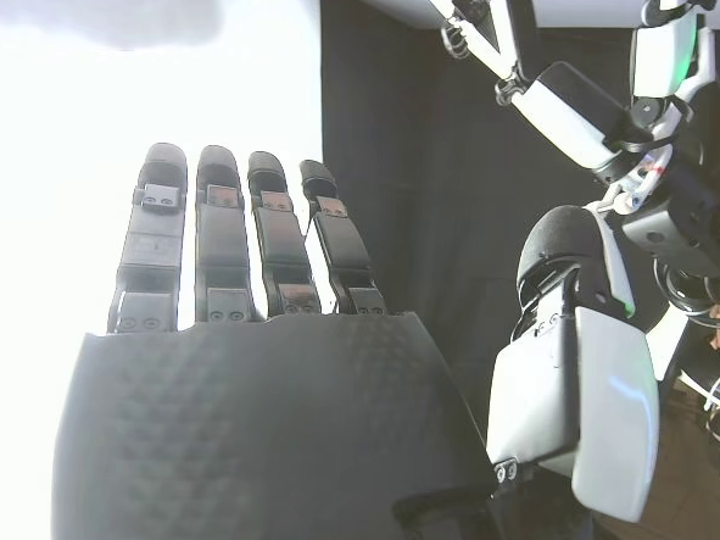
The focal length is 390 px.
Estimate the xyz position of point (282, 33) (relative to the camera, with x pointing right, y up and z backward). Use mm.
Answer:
(-118, 359, -608)

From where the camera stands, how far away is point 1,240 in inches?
14.23

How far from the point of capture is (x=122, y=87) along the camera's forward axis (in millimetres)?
431

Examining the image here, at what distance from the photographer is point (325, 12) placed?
2.210ft

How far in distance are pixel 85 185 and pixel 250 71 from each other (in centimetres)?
28.4

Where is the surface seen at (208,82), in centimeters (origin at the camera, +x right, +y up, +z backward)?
(-19.7, 24.5, -52.0)

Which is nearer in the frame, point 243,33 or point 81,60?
point 81,60

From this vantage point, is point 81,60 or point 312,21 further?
point 312,21

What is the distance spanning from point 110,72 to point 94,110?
1.77 inches

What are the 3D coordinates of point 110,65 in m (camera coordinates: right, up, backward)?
(-0.265, 0.218, -0.417)

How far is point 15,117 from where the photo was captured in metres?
0.356

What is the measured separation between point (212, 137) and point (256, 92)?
0.107 metres

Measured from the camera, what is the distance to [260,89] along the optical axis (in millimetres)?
595

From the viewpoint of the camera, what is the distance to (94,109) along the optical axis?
41.2 cm

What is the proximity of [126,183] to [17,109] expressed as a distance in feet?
0.389

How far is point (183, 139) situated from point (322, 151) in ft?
0.927

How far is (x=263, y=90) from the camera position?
0.600 metres

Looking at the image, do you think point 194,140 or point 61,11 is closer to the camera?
point 61,11

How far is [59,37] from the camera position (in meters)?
0.374

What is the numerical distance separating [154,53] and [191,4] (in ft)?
0.273

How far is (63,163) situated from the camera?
15.61 inches
